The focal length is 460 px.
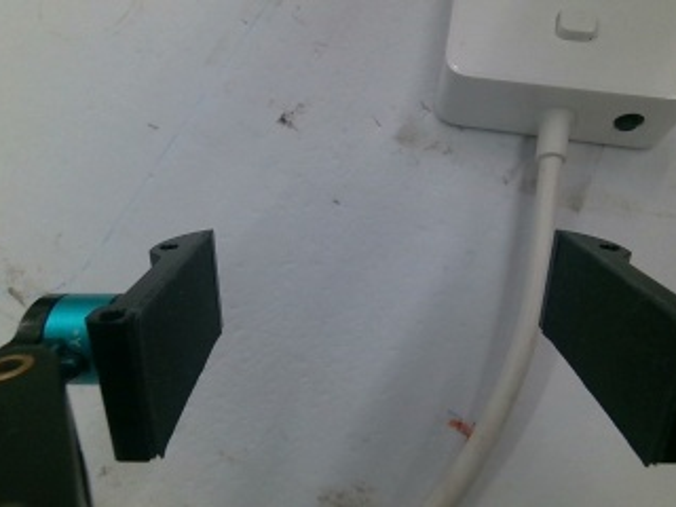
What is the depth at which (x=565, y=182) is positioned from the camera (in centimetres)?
17.2

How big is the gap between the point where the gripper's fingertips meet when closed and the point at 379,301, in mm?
53

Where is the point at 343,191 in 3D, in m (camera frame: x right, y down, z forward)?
(0.002, -0.024, 0.180)

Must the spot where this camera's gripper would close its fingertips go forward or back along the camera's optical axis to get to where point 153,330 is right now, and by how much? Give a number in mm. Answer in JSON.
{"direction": "back", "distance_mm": 38}

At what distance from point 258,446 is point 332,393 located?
3.0 cm

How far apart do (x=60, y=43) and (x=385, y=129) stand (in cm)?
16.4

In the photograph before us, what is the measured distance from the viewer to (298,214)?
0.179m

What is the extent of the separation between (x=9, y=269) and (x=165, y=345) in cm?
14.6

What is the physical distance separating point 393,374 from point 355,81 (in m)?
0.122

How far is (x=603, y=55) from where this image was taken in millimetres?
154

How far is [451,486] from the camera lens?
142 millimetres

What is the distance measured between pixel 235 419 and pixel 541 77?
0.511 feet

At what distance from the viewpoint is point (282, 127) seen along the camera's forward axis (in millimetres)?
192

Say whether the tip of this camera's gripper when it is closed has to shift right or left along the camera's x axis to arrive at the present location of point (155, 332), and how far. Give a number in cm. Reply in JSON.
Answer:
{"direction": "left", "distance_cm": 4.0}

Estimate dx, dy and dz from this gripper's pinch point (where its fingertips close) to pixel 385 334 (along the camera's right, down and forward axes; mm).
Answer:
(6, 21, 48)

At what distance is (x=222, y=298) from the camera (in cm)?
17.1

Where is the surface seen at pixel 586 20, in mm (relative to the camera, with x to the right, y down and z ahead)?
(86, -81, 158)

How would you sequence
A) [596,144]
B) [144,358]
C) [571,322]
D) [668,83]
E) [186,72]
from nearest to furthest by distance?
[144,358], [571,322], [668,83], [596,144], [186,72]

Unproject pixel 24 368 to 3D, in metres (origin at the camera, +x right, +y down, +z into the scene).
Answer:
(-0.045, 0.017, 0.066)

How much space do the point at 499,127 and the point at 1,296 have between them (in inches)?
8.10

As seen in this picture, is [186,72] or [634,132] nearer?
[634,132]

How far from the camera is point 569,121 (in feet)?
0.527

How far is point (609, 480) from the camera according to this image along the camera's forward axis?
141 millimetres

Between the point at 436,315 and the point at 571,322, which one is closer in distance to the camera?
the point at 571,322

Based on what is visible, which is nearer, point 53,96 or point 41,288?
point 41,288

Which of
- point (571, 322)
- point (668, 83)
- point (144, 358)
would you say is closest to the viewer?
point (144, 358)

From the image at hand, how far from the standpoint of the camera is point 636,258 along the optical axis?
16.1cm
